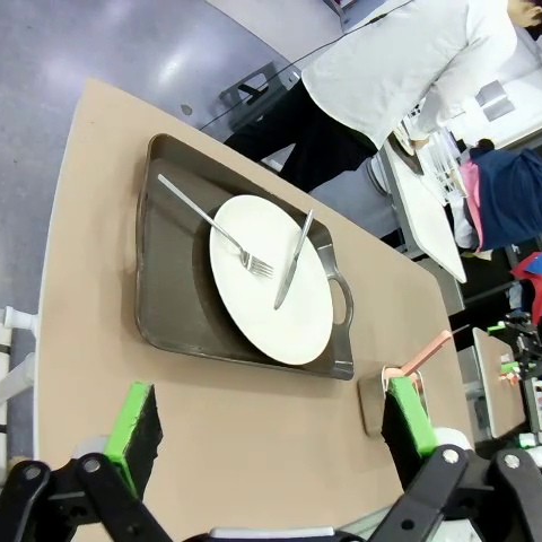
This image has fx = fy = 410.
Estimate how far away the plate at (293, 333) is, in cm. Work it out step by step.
Physical span ≈ 25.2 cm
Opposite edges: (235, 196), (306, 363)
Span in pixels = √((306 - 235)² + (363 - 196)²) = 181 px
Distance from the camera = focal length · physical span / span in pixels = 410 · 25.2 / 181 = 57.1 cm
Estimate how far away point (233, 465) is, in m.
0.43
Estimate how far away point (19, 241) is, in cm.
111.5
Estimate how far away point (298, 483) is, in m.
0.49
